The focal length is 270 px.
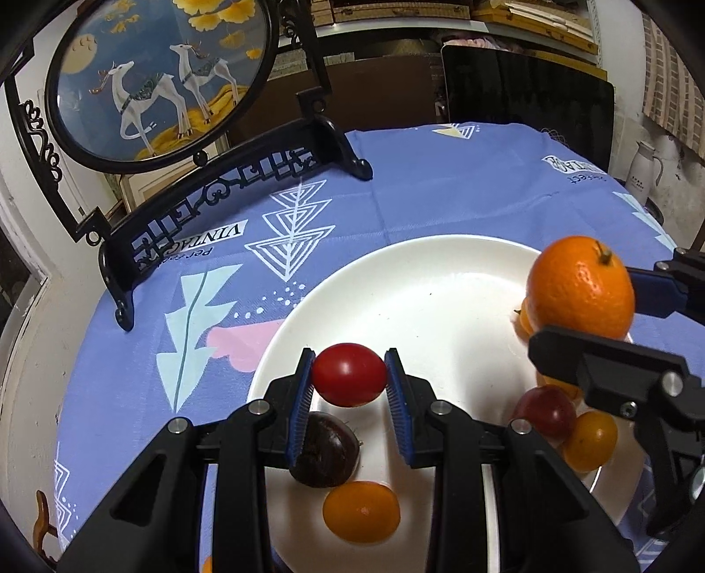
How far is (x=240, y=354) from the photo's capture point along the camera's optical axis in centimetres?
20.1

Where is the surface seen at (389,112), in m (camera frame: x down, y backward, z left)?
(-0.680, -0.870, -0.157)

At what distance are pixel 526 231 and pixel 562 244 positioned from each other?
20.2 centimetres

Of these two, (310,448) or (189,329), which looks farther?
(189,329)

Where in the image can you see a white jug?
(644,169)

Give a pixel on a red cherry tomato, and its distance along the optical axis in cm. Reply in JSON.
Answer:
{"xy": [348, 375], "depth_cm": 10.1}

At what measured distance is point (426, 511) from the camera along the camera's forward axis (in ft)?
0.346

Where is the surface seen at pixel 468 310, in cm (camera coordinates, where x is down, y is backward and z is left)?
(1.5, -18.1, -8.6)

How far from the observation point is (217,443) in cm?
6.5

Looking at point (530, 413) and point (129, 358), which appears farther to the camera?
point (129, 358)

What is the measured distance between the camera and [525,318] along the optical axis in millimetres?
152

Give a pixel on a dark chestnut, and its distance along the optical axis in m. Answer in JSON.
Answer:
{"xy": [324, 454], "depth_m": 0.111}

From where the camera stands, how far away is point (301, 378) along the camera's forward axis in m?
0.098

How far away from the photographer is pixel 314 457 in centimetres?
11.1

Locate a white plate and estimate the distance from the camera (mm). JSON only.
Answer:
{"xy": [422, 282], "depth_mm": 196}

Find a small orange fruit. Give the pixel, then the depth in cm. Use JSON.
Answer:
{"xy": [361, 511], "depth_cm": 8.8}

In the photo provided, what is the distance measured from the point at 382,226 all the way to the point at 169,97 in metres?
0.298

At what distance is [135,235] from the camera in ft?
0.878

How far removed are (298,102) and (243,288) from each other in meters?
0.259

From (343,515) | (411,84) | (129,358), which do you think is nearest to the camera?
(343,515)

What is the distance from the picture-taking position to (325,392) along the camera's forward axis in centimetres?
10.4

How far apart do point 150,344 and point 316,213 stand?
24.2cm
